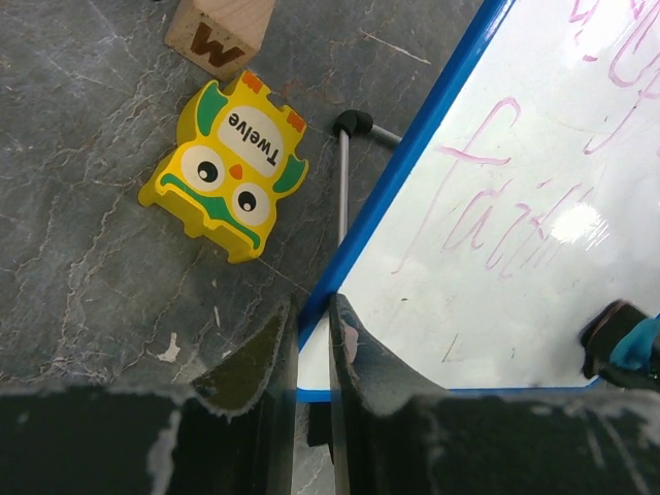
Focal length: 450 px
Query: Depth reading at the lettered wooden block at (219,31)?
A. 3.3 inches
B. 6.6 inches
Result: B. 6.6 inches
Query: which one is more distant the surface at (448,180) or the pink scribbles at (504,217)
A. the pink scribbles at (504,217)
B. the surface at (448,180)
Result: A. the pink scribbles at (504,217)
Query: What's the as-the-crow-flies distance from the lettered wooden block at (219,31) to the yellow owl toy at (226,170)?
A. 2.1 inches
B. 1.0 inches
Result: A. 2.1 inches
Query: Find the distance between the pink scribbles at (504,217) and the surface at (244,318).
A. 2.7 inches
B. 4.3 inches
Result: B. 4.3 inches
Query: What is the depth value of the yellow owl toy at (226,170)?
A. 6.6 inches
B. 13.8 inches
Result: A. 6.6 inches
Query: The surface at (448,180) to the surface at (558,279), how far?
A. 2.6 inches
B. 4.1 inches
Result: B. 4.1 inches
